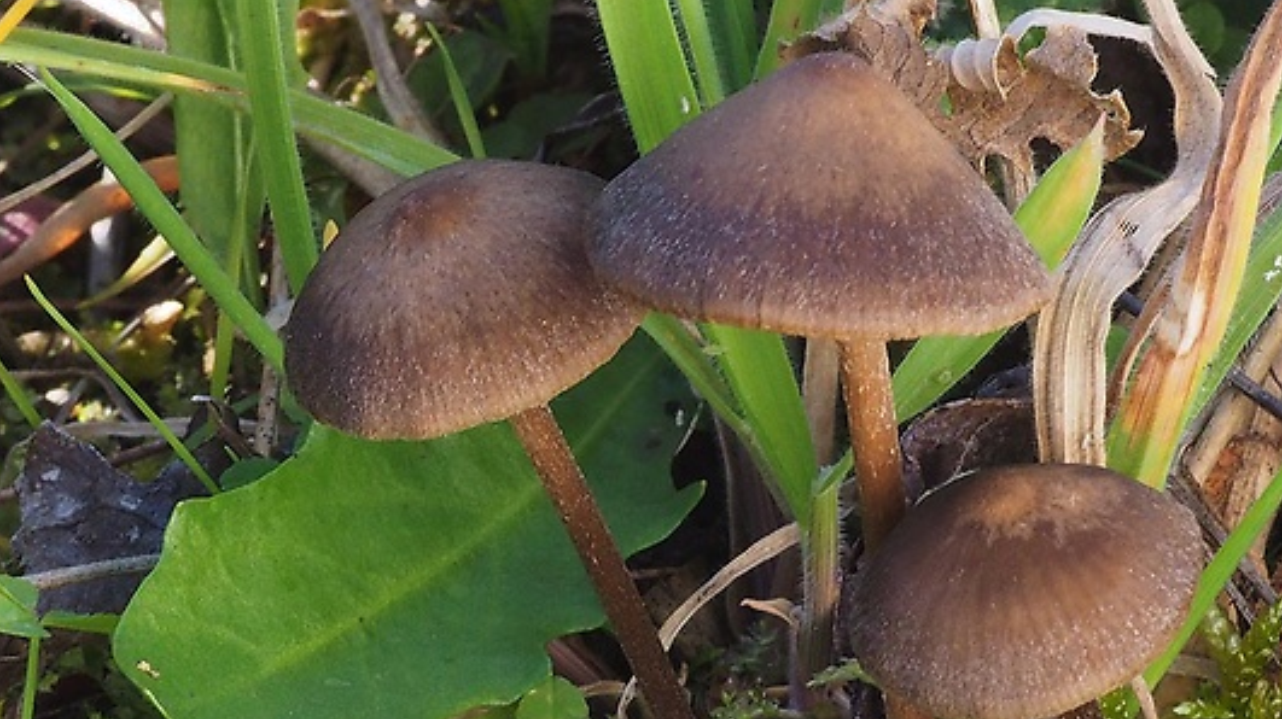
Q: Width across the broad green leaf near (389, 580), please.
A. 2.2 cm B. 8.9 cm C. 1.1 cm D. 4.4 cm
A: A
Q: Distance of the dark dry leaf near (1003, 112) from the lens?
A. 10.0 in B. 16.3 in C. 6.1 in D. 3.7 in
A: C
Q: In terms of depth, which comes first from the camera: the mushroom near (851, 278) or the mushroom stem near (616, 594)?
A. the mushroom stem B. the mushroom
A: B
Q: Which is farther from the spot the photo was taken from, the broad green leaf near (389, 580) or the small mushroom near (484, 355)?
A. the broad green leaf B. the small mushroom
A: A
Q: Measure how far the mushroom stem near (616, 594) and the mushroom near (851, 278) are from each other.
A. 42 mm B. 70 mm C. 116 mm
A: A
